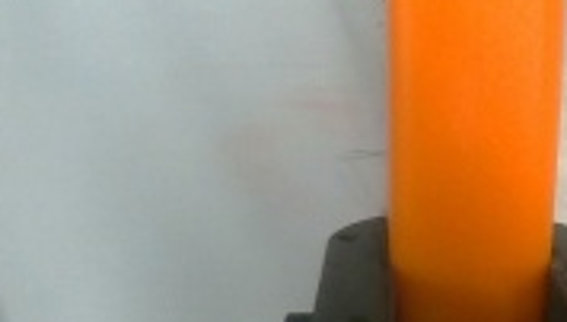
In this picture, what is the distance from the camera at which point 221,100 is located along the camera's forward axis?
0.571 feet

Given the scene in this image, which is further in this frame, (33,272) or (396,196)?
(33,272)

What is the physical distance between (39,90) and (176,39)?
0.039m

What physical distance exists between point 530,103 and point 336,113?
8.5cm

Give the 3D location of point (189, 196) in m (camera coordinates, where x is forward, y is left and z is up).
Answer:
(0.174, 0.022, -0.009)

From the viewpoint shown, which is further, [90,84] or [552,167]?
[90,84]

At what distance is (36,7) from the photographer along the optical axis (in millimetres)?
193

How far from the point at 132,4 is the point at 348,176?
0.070 meters

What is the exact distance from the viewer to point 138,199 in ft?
0.585

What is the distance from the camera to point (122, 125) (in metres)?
0.182

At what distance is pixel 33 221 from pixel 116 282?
2.8 centimetres

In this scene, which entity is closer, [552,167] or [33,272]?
[552,167]

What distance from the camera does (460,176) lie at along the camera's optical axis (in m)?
0.082

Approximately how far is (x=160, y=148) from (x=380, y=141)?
55 millimetres

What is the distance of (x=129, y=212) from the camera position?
179 millimetres

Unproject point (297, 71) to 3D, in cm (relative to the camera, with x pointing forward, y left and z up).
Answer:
(16.8, -0.4, 2.1)

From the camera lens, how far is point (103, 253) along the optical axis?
0.590 ft

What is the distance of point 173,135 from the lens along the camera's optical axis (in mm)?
177

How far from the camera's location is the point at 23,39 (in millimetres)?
193

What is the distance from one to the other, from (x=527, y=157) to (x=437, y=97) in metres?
0.013

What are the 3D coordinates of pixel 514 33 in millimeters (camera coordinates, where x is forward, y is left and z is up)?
(80, -27, 15)
